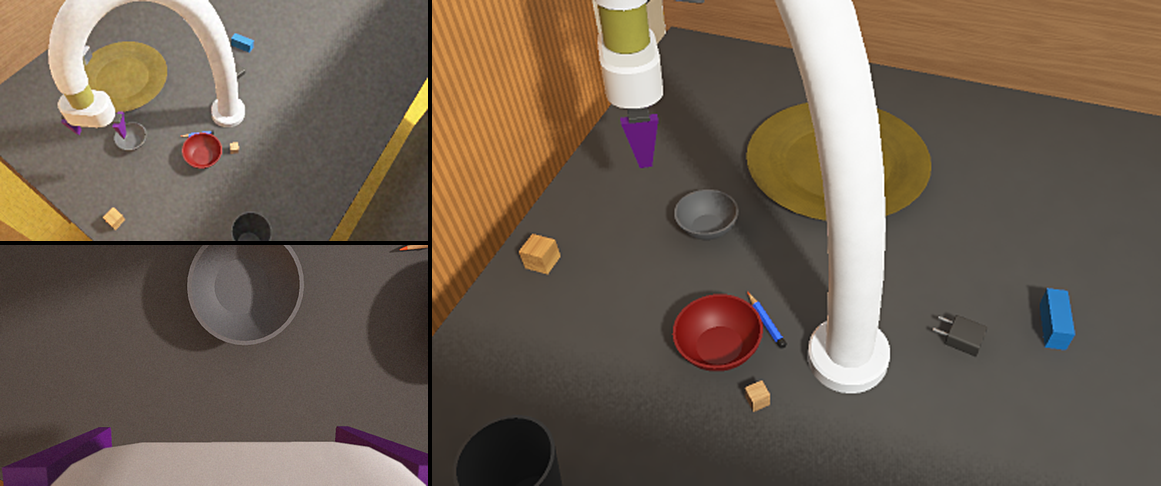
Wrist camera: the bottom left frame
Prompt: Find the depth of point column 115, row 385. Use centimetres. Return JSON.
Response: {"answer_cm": 30.7}

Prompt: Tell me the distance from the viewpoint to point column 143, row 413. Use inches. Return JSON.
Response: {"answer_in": 12.3}

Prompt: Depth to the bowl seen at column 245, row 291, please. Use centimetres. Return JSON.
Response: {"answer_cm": 29.2}

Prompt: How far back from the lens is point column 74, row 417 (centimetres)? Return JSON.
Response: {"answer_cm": 31.0}

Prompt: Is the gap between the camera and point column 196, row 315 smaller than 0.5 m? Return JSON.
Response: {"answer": true}

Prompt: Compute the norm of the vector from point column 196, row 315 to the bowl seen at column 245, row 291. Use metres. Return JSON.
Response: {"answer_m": 0.049}

